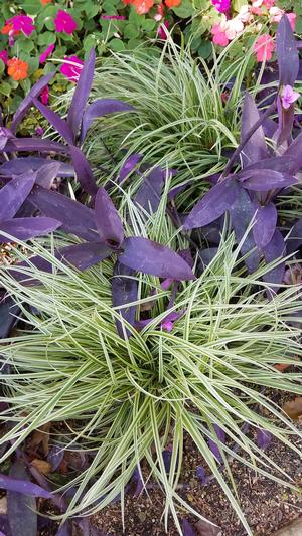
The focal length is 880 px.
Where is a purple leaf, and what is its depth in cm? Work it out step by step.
Position in the image: (82, 94)
Endpoints: (73, 139), (93, 48)
Span in pixels = √((93 - 73)² + (139 - 48)²) = 93 px
True span ≈ 14.1 cm
Depth = focal length · true span / span in pixels = 880 · 14.1 / 93 = 133.4 cm
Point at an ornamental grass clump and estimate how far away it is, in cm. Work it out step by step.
Position in the image: (168, 112)
Endpoints: (57, 106), (239, 114)
Span in pixels = √((239 - 57)² + (114 - 106)²) = 182 px
True span ≈ 31.5 cm
Depth = focal length · true span / span in pixels = 880 · 31.5 / 182 = 152.3 cm
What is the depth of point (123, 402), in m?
1.303
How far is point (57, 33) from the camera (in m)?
1.657
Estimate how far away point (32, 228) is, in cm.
124.4
